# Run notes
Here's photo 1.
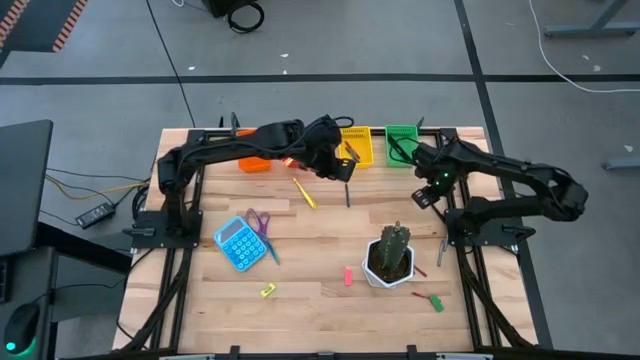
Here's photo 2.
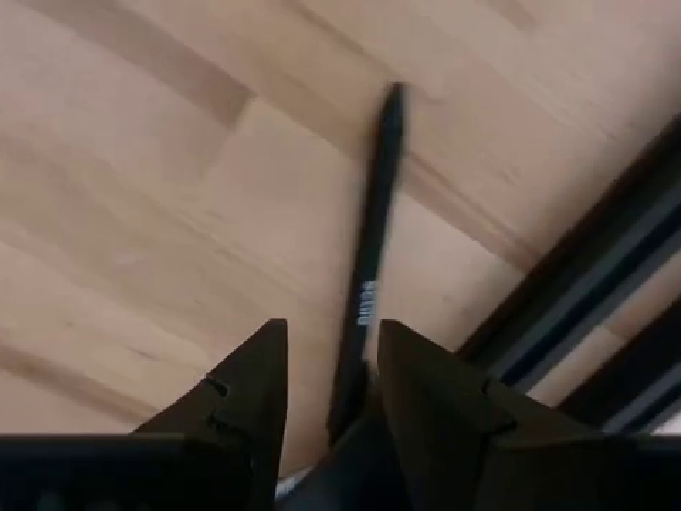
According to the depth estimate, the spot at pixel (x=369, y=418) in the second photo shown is 17 cm from the camera.
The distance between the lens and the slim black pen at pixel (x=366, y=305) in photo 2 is 17 cm.
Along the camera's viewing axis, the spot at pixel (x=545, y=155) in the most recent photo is 16 cm out.
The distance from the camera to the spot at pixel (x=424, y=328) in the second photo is 18 cm.
